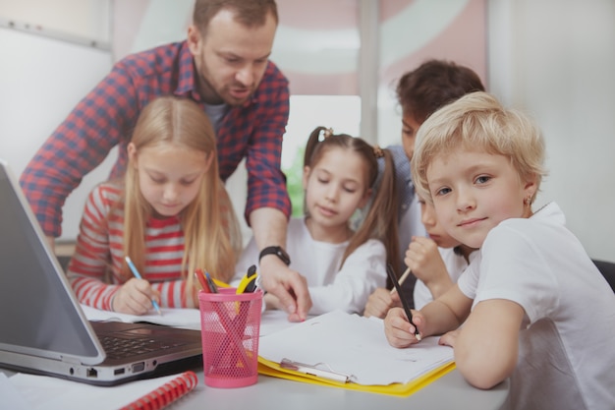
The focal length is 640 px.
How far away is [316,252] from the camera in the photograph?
1875mm

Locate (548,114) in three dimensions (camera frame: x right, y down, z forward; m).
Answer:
(0.89, -0.33, 2.34)

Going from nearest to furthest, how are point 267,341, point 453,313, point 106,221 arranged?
point 267,341 → point 453,313 → point 106,221

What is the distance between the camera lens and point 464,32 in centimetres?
231

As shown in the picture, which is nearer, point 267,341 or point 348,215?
point 267,341

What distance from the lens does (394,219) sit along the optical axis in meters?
1.86

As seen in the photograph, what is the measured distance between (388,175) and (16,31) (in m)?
1.16

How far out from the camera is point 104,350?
798 mm

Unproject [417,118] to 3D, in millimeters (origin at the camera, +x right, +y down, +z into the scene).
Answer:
(302, -239, 1758)

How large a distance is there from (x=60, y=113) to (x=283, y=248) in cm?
77

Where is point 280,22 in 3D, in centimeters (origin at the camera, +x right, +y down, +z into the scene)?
(-9, -58, 203)

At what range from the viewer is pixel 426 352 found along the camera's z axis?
37.3 inches

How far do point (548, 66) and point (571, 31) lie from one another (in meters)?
0.17

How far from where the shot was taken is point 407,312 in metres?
0.99

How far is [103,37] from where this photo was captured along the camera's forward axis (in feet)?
6.40

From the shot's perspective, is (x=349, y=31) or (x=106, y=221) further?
(x=349, y=31)

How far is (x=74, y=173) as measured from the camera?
5.94 feet

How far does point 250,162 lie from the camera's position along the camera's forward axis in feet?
6.43

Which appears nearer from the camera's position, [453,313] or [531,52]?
[453,313]

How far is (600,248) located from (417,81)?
3.48 feet

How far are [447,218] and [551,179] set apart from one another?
1452mm

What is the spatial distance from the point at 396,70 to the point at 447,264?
97 cm

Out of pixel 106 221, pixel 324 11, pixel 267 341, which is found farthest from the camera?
pixel 324 11
